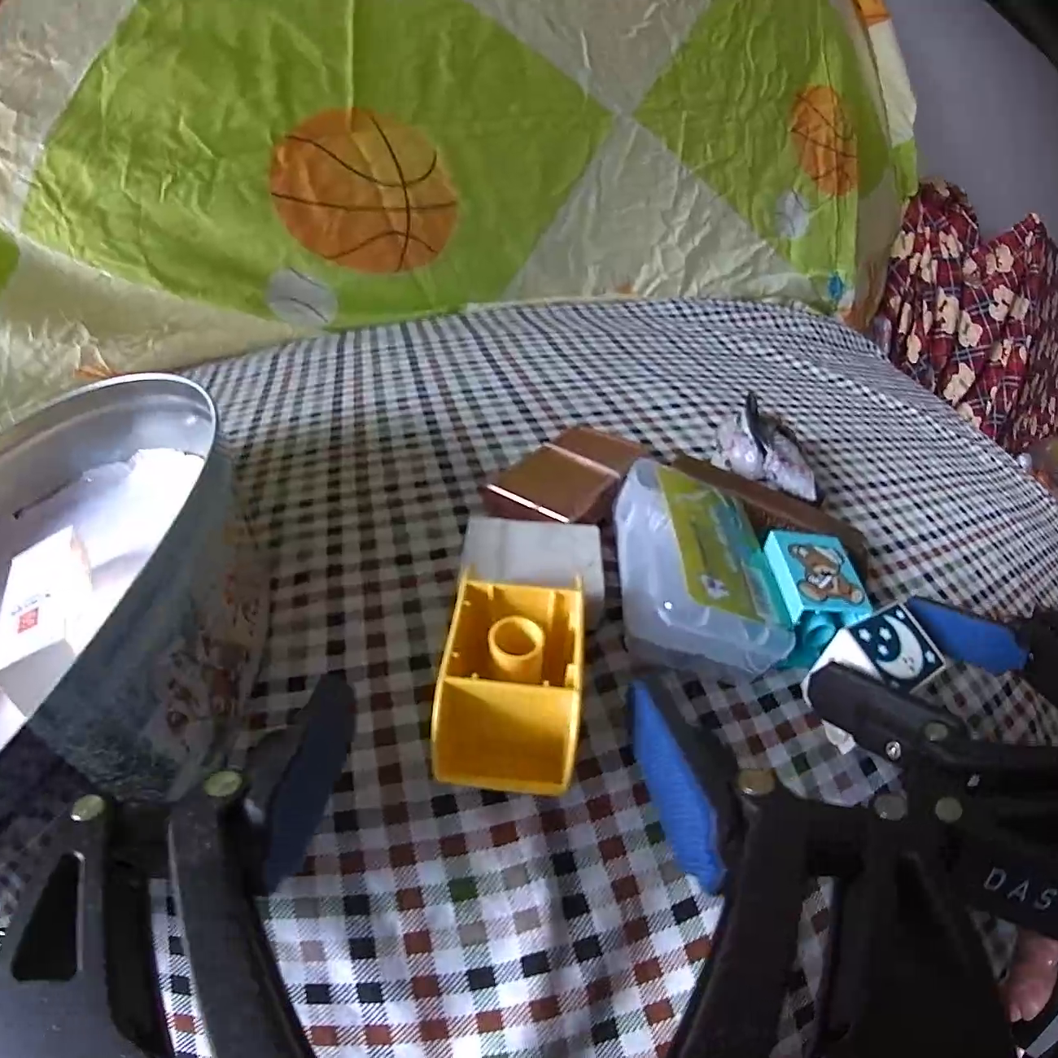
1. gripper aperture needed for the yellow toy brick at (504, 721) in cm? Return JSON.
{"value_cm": 3.1}
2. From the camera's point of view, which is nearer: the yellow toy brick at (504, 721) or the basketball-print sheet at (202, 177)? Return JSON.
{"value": "yellow toy brick"}
